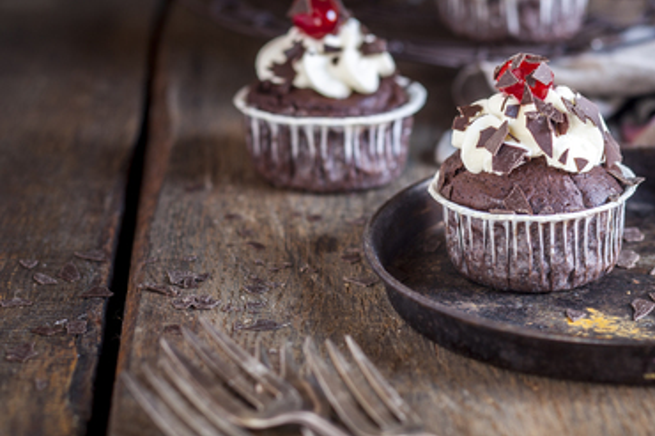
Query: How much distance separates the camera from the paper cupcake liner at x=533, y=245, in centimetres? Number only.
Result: 52.2
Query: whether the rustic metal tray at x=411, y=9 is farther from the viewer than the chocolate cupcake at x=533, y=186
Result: Yes
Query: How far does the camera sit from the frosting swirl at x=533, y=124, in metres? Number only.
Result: 0.517
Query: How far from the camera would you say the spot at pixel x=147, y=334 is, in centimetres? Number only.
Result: 50.8
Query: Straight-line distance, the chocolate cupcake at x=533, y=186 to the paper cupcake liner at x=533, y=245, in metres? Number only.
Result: 0.020
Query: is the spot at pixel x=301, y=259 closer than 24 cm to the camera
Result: No
